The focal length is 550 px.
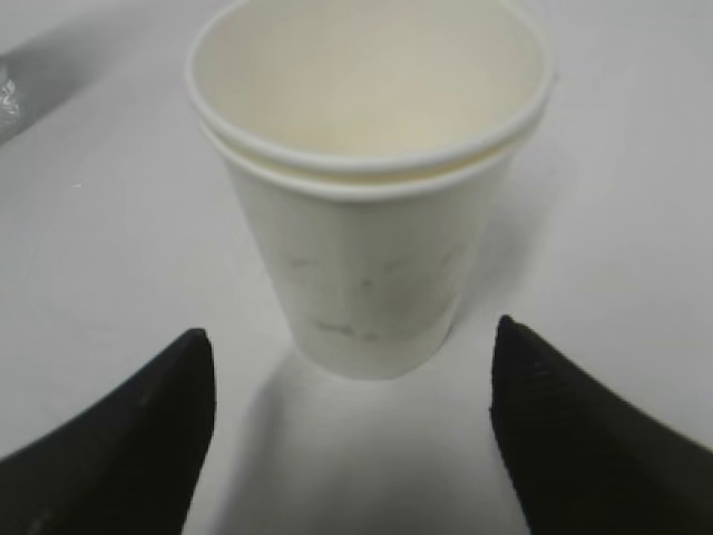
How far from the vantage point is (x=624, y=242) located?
0.197m

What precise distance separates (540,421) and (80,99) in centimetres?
25.2

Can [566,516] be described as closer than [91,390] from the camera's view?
Yes

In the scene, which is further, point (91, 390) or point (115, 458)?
point (91, 390)

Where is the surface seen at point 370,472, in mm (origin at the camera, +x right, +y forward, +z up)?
(3, 144, -59)

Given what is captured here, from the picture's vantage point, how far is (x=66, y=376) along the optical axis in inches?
6.46

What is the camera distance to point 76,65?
0.922ft

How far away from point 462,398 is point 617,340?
0.054 m

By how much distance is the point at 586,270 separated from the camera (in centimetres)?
18.9

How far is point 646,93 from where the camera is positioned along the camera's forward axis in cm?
26.0

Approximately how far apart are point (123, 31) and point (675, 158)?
28.4cm

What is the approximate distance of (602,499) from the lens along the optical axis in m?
0.078

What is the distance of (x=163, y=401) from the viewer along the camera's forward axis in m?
0.091

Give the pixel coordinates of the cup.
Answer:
[373,222]

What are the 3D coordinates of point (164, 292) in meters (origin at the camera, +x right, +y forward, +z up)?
(-0.065, 0.184, -0.015)

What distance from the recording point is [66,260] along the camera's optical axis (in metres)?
0.194

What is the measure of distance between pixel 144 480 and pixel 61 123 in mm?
214
